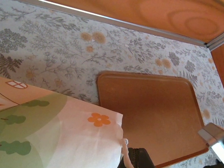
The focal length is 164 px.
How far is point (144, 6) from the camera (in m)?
0.542
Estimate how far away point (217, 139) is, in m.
0.168
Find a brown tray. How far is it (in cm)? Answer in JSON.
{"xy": [153, 116], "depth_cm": 47.9}
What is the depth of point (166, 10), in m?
0.581
